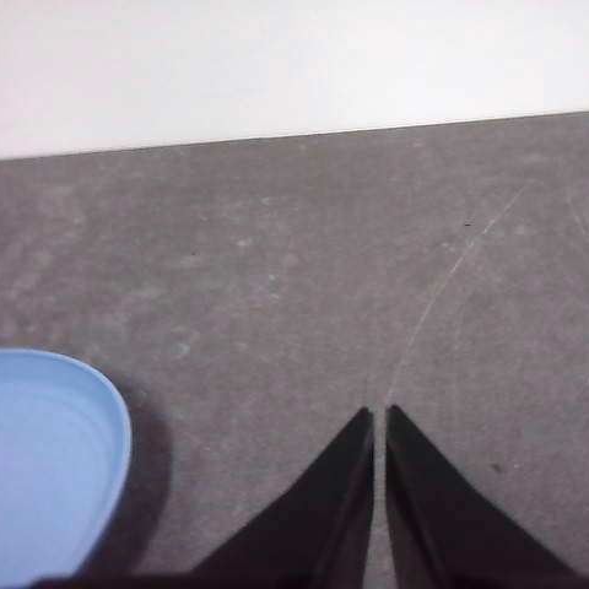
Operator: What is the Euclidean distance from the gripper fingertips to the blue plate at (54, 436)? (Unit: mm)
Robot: 224 millimetres
